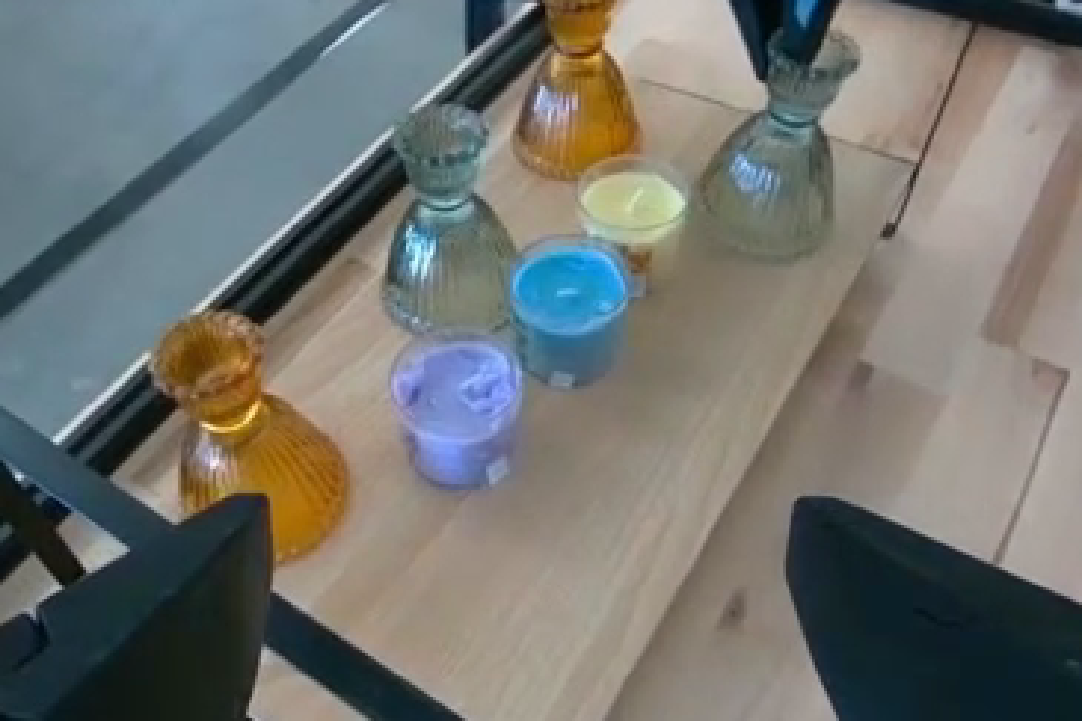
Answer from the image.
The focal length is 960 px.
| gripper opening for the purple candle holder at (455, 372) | 4.7cm |
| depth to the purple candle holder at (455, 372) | 38.1cm |
